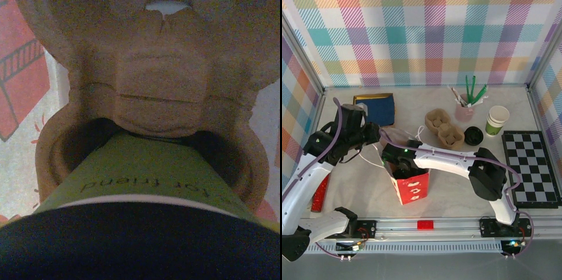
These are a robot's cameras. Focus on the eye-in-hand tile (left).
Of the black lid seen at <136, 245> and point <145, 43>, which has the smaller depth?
black lid seen at <136, 245>
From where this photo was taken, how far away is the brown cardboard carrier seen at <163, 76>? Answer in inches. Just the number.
3.2
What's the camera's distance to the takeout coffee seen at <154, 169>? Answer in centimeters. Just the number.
6.5
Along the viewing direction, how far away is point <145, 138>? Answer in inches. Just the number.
3.6
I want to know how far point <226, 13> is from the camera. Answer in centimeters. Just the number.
9.4
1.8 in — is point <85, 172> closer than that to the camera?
no
